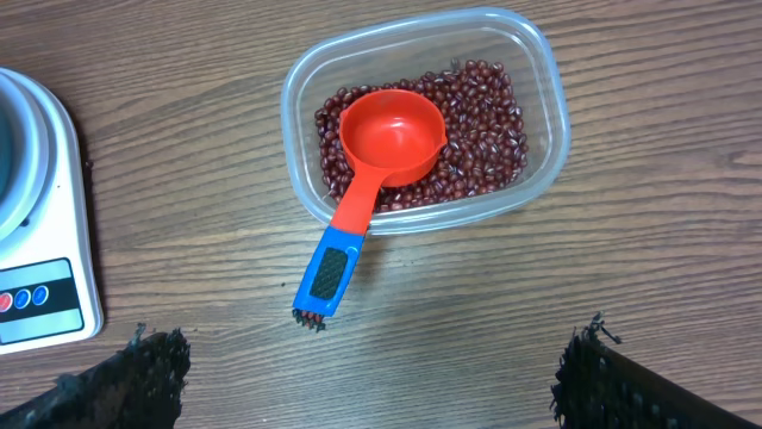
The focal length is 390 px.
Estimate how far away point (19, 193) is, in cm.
26.9
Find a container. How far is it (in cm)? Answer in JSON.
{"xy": [398, 49], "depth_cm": 23.4}
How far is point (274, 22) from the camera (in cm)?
30.7
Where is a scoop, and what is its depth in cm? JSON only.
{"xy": [393, 136], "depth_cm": 26.1}
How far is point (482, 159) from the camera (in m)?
0.25
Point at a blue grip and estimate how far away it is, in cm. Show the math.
Location: (337, 252)
Edge pixels: (313, 311), (345, 232)
Span in pixels = √((345 - 313)² + (311 - 232)²) = 85 px
Physical span ≈ 4.3 cm
Depth = focal length × physical span / span in pixels = 390 × 4.3 / 85 = 19.7 cm
